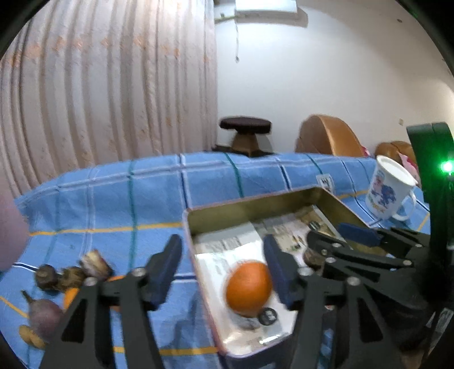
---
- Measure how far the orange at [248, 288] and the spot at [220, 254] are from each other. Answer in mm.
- 88 millimetres
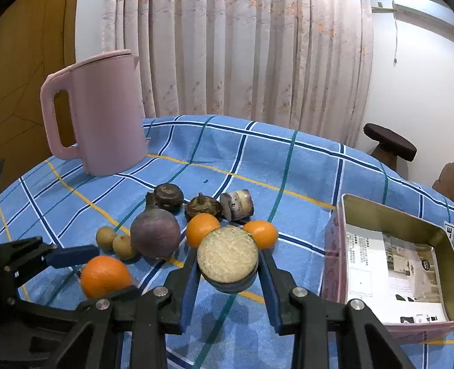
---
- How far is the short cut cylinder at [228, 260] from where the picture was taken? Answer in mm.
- 94 millimetres
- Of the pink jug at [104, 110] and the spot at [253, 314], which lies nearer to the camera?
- the spot at [253, 314]
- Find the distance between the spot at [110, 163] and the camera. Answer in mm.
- 300 millimetres
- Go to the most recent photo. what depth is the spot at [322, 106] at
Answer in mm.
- 1479 millimetres
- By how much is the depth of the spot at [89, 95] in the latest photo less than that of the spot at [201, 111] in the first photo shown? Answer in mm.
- 1665 millimetres
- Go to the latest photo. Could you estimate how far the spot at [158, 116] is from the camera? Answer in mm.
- 910 millimetres
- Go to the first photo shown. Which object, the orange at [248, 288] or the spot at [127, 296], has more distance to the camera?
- the orange at [248, 288]
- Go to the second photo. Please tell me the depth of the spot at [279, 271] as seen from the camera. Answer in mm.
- 87 millimetres
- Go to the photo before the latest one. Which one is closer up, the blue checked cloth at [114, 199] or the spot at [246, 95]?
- the blue checked cloth at [114, 199]
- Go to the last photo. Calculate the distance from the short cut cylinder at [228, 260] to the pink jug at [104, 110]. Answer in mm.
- 300 millimetres
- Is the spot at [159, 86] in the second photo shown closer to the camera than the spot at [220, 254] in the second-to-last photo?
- no
